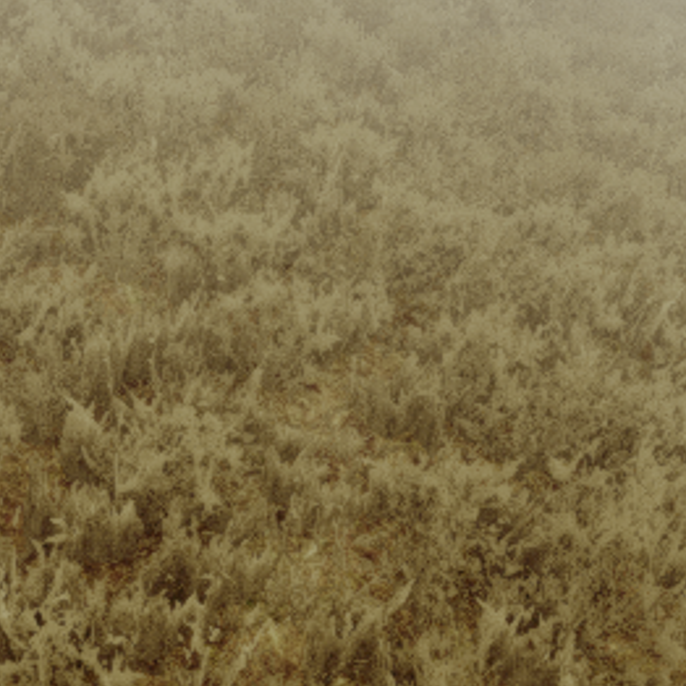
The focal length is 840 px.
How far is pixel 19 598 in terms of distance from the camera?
9.30ft

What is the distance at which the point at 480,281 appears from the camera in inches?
184

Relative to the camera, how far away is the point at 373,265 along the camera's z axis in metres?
4.47

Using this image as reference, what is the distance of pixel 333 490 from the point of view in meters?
3.50

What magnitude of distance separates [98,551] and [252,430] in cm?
84

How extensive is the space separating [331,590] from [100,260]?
2095 mm

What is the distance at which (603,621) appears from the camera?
365cm

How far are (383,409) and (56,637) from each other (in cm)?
181

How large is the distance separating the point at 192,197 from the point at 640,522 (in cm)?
298

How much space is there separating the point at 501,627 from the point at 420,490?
541mm

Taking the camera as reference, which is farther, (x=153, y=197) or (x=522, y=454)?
(x=153, y=197)

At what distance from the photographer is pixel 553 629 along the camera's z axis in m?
3.48

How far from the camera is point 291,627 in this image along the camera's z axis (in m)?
3.32

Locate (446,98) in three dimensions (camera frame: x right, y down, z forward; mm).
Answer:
(779, -1852, 6055)

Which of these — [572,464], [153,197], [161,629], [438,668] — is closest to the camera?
[438,668]

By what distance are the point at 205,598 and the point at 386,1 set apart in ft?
20.7

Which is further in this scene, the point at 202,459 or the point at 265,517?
the point at 265,517

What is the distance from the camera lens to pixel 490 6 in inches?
362

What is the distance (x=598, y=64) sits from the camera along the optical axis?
8248 mm

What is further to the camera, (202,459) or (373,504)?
(373,504)

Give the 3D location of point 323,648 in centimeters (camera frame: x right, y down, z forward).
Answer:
(-6, 98, 300)

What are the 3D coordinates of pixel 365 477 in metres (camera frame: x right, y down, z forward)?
(0.10, 0.57, 3.93)

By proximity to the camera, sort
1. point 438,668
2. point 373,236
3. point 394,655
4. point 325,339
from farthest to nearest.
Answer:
1. point 373,236
2. point 325,339
3. point 394,655
4. point 438,668
